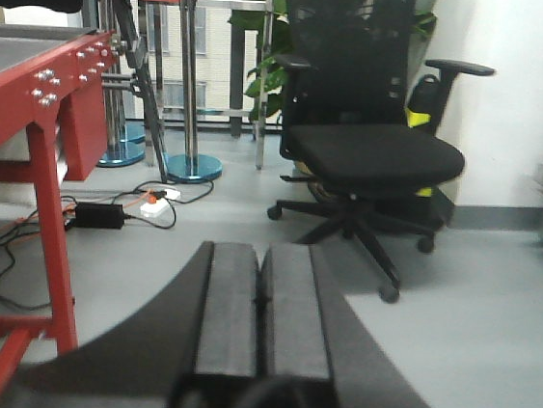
Where along the depth axis is the red metal table near x=20, y=91, counting from the camera?
1: 78 cm
2: 47 cm
1
If I'm looking through this camera, how far away is point x=230, y=99?
1: 627 cm
2: 287 cm
2
What's the as-the-crow-flies distance from point x=539, y=318 to the red metal table near x=20, y=91?
1: 72 cm
2: 154 cm
2
Distance from point x=423, y=224 to point x=511, y=213?
1: 58 cm
2: 36 cm
3: 22 cm
2
Find the real distance, not the image one, between point x=495, y=90 and point x=230, y=99.
1: 635 cm
2: 1284 cm
3: 314 cm
4: 155 cm
4
Quick check: how far is point x=339, y=87 from point x=215, y=258?
1: 85 cm
2: 168 cm
2
How much extra depth does point x=495, y=90 have over point x=539, y=318?
1: 12 cm
2: 26 cm
2
How far is point x=339, y=87 from where the picture was taken?
1: 254 cm
2: 377 cm
3: 559 cm
4: 171 cm
4
